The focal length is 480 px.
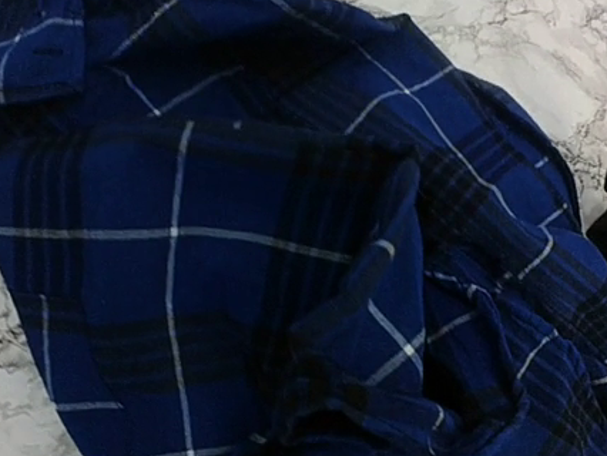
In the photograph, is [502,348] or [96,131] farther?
[502,348]

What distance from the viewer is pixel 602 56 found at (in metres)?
0.422

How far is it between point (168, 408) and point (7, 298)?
0.099 m

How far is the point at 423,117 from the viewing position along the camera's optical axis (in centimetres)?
28.0

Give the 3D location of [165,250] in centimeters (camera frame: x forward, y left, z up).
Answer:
(19.4, 5.7, -0.9)

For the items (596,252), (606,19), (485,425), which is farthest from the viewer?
(606,19)

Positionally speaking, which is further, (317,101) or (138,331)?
(317,101)

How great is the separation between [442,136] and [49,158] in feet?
0.716

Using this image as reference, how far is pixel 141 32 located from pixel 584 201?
0.344 metres

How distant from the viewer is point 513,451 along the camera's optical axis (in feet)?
0.713

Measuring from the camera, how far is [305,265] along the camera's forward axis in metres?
0.201

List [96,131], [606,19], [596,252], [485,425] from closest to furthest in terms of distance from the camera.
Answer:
[96,131] < [485,425] < [596,252] < [606,19]

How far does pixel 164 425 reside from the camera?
0.633 ft

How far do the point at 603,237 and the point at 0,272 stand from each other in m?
0.405

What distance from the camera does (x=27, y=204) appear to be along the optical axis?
0.189 meters

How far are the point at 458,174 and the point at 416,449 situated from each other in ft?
0.458

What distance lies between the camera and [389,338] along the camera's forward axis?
0.609ft

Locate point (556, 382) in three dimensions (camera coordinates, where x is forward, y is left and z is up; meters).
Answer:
(0.230, -0.139, -0.085)

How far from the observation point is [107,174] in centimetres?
18.2

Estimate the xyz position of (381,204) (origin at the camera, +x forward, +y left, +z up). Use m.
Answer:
(0.189, -0.031, 0.009)

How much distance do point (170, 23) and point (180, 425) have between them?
189mm

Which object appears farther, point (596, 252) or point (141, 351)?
point (596, 252)

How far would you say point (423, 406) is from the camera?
0.185 m
